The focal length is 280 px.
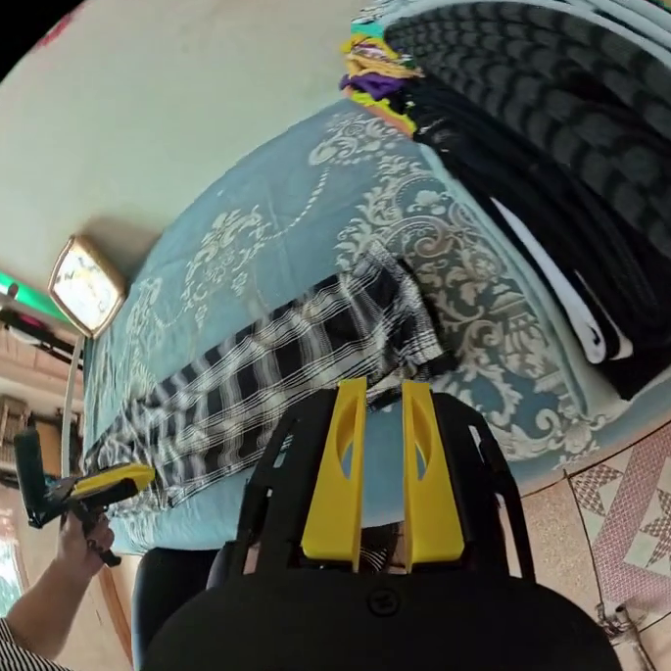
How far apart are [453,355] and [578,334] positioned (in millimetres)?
123

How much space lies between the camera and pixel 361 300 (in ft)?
1.054

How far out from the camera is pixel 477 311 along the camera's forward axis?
269 millimetres

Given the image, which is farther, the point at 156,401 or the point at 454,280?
the point at 156,401

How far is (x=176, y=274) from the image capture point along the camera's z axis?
29.09 inches

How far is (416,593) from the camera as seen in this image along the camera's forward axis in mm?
36

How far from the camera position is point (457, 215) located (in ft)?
1.107

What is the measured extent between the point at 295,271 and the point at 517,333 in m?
0.337

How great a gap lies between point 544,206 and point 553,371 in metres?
0.149

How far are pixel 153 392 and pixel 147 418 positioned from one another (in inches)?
2.42

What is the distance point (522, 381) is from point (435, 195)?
0.297 meters

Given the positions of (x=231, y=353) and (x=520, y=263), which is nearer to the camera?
(x=520, y=263)

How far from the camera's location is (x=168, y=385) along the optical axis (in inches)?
20.89

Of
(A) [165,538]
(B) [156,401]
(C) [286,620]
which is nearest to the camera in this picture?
(C) [286,620]

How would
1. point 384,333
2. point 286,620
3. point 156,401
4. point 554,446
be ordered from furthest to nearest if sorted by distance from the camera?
point 156,401
point 384,333
point 554,446
point 286,620

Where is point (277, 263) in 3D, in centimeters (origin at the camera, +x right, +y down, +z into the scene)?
(-10.3, -12.6, 48.5)

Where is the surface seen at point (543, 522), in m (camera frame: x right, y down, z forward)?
(0.580, 0.512, 0.505)

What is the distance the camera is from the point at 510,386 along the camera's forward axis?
0.220 metres

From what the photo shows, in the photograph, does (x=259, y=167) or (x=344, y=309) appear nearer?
(x=344, y=309)

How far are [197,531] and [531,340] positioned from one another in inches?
21.61

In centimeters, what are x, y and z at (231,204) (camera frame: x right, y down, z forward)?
(-29.3, -36.8, 72.0)

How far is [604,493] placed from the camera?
0.440 meters

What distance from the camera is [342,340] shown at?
0.326 meters
